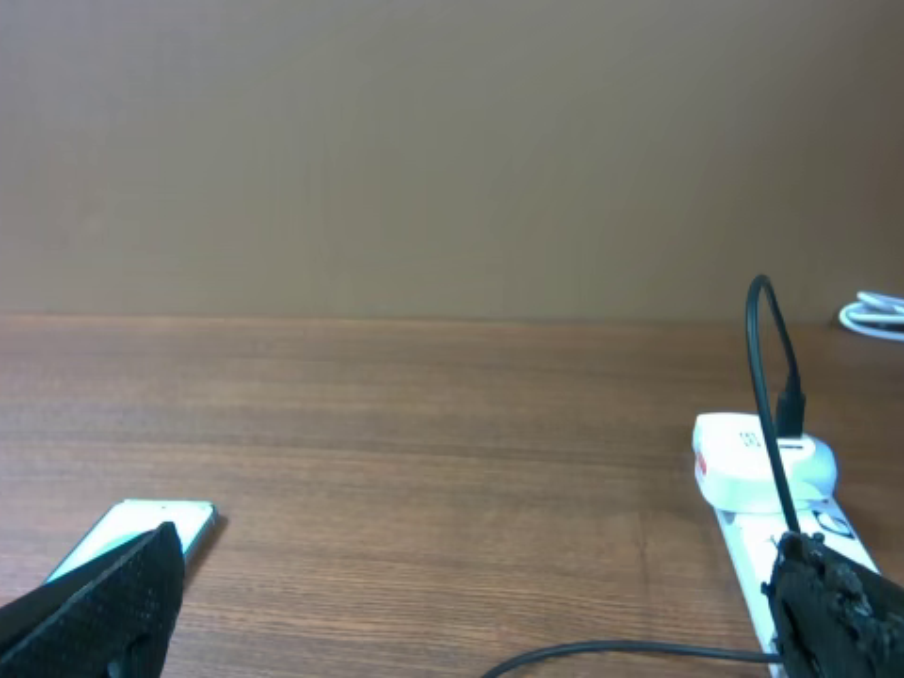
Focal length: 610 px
Q1. Measure the sideways offset of the phone @ column 134, row 516 from the jaws. Report lengths in cm. Positive means right.
A1. -21.1

Q2. How far does the camera sit from the phone @ column 134, row 516? Report lengths in cm.
A2. 37.0

